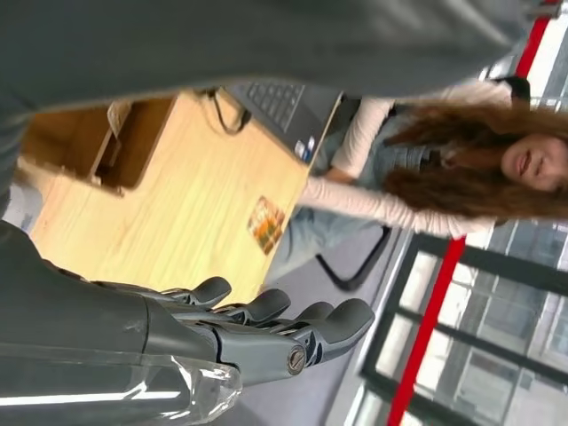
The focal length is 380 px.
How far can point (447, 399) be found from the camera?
319.9 cm

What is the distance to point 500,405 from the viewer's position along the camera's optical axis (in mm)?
3010

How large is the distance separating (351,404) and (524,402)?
4.368 ft

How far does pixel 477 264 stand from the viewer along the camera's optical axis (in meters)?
3.423

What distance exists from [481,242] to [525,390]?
1.211 metres

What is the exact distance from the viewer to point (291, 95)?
60.3 cm

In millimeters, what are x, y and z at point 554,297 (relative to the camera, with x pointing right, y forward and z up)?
(2126, 3058, -669)

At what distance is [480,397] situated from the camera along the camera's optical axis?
3089mm

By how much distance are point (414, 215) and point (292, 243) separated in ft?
1.047

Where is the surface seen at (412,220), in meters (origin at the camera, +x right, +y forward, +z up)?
(0.305, 0.923, -0.018)

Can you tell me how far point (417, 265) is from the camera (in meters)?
3.810

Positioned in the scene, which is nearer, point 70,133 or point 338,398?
point 70,133

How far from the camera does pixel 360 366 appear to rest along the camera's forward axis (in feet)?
11.669

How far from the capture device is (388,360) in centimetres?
357.6

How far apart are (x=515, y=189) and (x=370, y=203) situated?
293mm

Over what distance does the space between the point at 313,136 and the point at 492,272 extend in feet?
10.657

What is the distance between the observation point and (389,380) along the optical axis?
3506 mm

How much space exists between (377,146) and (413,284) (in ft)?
10.189

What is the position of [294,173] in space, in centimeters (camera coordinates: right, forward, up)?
(1.7, 67.9, 7.0)

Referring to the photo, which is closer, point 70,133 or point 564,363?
point 70,133

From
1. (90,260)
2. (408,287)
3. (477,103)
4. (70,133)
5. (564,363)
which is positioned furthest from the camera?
(408,287)

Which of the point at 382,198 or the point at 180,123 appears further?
the point at 382,198

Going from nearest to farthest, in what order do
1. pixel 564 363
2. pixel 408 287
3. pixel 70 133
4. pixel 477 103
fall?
pixel 70 133, pixel 477 103, pixel 564 363, pixel 408 287
